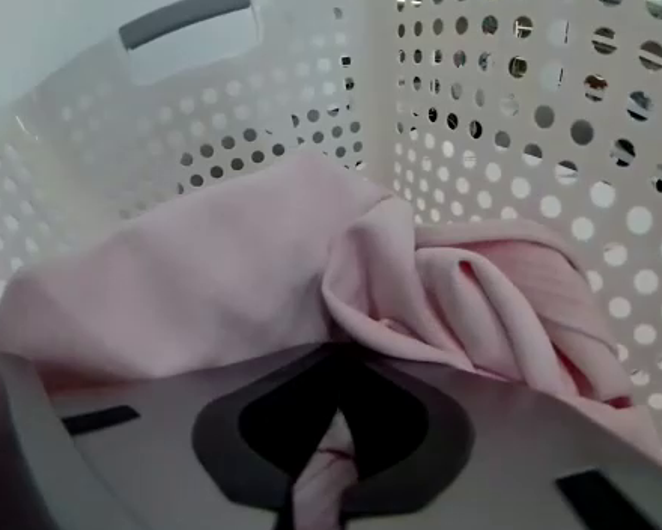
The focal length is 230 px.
Where along the depth axis is point 280,35, counting from the camera?
roughly 9.8 cm
What is the depth value of point 203,82?
roughly 10.6 cm
From this vantage point, how far off is point 473,184?
roughly 10.5 cm
